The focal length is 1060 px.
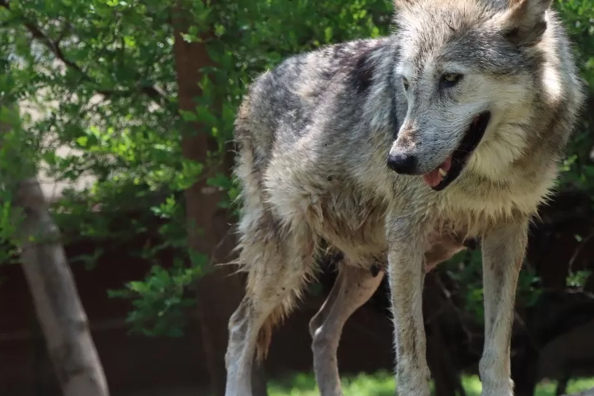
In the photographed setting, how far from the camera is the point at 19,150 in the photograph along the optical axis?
631 centimetres

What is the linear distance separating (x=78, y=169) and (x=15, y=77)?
104 centimetres

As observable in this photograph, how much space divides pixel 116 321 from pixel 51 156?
522 centimetres

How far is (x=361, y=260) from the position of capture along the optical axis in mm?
5305

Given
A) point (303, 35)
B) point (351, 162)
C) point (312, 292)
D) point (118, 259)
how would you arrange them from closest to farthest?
point (351, 162)
point (303, 35)
point (312, 292)
point (118, 259)

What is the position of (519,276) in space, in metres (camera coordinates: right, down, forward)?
(1.46, 0.52, 6.88)

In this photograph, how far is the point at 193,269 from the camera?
605cm

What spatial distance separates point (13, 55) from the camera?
22.4 ft

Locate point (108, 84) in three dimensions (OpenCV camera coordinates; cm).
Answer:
(-111, -67, 632)

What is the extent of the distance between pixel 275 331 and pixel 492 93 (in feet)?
25.2

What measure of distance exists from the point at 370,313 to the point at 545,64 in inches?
194

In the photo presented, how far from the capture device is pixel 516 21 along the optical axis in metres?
4.14

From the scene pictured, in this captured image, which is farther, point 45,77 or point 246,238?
point 45,77

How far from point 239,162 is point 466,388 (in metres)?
5.81

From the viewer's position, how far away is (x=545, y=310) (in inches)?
345

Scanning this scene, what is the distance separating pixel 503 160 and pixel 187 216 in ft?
9.72

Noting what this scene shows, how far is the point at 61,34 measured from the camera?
672cm

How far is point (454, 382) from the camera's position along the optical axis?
8.21 metres

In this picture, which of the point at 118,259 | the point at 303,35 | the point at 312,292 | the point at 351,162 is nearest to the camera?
the point at 351,162

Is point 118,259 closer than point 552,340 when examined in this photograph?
No

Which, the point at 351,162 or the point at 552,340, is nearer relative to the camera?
the point at 351,162

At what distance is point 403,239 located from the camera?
14.6 feet

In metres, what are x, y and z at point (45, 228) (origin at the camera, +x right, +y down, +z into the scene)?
(-1.68, 0.20, 7.24)
